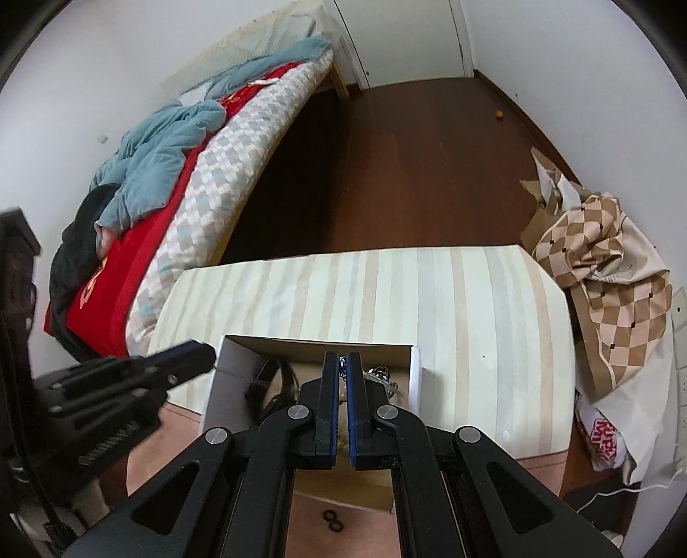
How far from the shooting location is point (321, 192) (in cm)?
110.4

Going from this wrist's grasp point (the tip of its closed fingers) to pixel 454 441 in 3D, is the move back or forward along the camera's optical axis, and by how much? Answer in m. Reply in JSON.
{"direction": "back", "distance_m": 0.068}

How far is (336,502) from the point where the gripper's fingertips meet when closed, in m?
0.104

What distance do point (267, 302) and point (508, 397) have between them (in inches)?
11.27

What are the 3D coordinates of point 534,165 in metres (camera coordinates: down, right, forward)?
(-0.541, 0.827, 0.816)

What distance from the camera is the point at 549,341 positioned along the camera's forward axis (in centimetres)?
18.8

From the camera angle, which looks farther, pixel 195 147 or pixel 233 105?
pixel 233 105

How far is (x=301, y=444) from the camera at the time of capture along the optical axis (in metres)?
0.068

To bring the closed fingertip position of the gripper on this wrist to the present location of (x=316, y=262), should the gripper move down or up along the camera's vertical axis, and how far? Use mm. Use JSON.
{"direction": "up", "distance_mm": 72}

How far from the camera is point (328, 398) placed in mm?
86

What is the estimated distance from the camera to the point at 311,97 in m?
1.787

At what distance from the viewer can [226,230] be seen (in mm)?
556

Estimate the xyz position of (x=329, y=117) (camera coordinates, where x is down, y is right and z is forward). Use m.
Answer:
(-1.166, -0.081, 1.503)

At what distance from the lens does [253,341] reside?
234 mm

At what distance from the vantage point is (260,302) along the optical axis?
32.7 cm

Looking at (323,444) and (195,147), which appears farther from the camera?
(195,147)

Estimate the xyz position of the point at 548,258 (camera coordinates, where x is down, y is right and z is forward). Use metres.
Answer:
(-0.070, 0.432, 0.428)

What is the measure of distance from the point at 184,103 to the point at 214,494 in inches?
89.96

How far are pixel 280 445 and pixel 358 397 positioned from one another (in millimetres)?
34

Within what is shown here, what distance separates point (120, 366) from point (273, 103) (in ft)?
3.221

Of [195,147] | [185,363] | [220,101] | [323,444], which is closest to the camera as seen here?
[323,444]

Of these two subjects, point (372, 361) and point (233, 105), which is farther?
point (233, 105)

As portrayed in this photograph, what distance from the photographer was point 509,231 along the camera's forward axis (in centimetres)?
73.6

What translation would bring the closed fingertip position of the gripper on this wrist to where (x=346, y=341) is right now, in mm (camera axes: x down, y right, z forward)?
(14, 3, 137)

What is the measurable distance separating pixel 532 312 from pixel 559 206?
526 millimetres

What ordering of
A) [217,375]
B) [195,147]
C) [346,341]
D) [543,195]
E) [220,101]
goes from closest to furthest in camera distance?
[217,375] < [346,341] < [543,195] < [195,147] < [220,101]

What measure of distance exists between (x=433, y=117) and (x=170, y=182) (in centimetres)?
132.6
